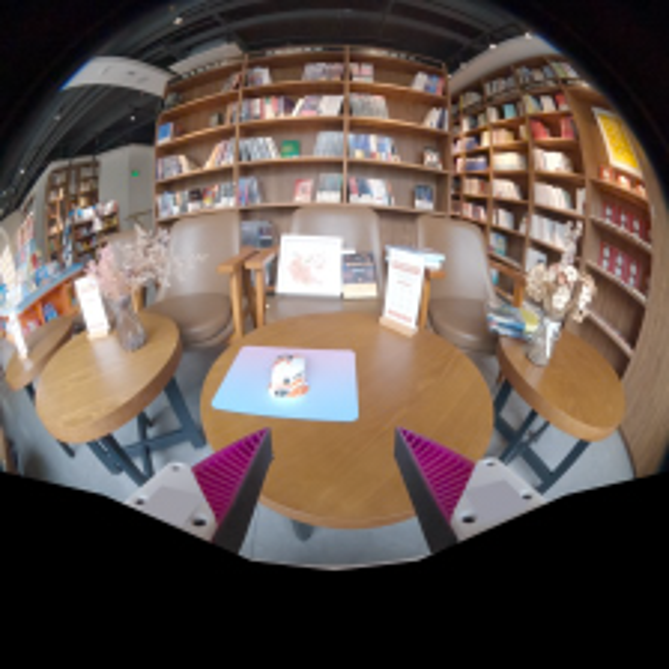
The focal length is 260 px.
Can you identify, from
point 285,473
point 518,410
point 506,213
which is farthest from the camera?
point 506,213

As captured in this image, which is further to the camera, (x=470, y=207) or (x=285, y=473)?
(x=470, y=207)

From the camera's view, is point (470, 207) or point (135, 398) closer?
point (135, 398)

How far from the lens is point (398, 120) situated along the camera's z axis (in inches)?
57.28

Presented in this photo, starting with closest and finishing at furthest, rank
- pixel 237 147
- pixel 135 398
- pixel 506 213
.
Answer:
pixel 135 398
pixel 237 147
pixel 506 213

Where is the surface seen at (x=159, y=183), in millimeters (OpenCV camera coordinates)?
(-1604, -1373, 1672)

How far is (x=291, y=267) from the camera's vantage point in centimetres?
115.7

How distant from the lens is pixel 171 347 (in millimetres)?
570

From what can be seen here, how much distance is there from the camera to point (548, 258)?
1.86 meters

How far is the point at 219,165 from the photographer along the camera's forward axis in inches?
64.64

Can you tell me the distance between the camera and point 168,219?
1.97 m

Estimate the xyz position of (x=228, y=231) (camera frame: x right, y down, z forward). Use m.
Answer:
(-0.532, -0.511, 1.167)

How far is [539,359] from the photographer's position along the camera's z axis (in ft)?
1.78

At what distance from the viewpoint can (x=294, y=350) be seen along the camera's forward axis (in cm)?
59.7

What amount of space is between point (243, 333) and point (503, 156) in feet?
10.44

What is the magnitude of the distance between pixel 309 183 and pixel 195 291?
4.608ft

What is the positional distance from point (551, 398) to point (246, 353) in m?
0.73

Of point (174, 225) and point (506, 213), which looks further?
point (506, 213)

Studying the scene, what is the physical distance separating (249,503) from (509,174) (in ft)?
11.23

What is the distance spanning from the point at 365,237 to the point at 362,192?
2.879 ft

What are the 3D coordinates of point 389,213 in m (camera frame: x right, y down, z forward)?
(0.503, -1.091, 2.175)

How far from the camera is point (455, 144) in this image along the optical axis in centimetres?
299.5

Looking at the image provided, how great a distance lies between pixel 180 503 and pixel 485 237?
12.653 ft
